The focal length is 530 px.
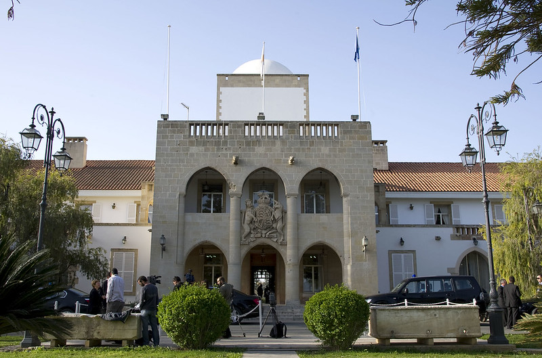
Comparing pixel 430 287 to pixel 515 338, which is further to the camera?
pixel 430 287

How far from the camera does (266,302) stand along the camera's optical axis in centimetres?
2642

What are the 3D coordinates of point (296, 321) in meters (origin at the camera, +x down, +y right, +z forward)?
(5.80, 1.04, 21.44)

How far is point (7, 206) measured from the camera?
70.0 feet

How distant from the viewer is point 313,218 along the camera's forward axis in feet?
78.1

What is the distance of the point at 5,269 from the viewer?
7.28 metres

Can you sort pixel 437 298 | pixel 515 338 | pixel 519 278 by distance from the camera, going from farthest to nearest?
pixel 519 278 > pixel 437 298 > pixel 515 338

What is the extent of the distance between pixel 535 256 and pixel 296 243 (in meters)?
10.2

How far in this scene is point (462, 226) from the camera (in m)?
26.7

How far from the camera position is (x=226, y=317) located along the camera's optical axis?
36.4ft

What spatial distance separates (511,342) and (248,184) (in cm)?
1581

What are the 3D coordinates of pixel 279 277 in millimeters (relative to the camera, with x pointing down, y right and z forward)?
(4956, 424, 26328)

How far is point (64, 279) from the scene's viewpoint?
78.5 ft

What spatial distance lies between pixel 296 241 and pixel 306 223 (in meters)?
1.00

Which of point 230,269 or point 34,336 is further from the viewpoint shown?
point 230,269

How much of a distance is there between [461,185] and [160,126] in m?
17.3

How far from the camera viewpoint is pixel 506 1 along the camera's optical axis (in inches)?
207

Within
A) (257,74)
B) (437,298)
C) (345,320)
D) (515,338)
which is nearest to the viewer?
(345,320)

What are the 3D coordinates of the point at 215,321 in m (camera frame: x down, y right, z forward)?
(2.92, -1.13, 10.79)

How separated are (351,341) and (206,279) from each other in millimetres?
16190

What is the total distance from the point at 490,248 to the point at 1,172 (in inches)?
717

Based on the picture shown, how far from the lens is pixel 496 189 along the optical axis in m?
29.4

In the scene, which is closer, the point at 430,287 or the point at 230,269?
the point at 430,287
